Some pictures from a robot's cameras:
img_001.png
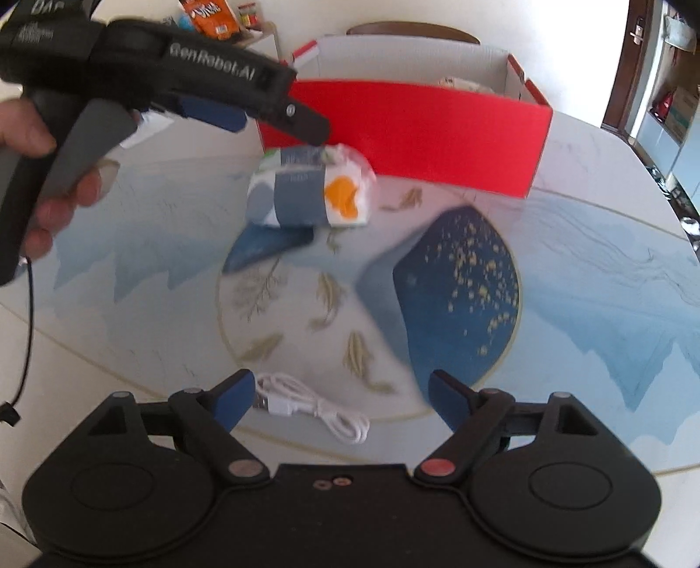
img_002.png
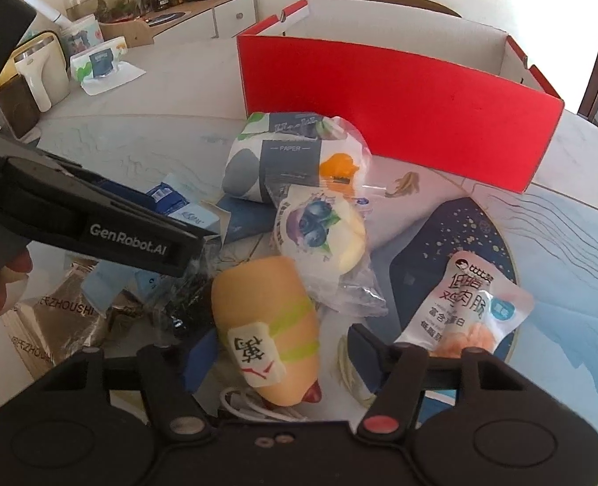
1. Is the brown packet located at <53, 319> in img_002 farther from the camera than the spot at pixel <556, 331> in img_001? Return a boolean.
false
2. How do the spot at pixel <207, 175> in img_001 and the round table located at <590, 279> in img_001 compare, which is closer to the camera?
round table located at <590, 279> in img_001
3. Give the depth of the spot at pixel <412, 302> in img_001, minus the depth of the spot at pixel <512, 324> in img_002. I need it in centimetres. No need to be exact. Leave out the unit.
6
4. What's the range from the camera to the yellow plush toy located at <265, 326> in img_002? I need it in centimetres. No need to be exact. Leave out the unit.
14
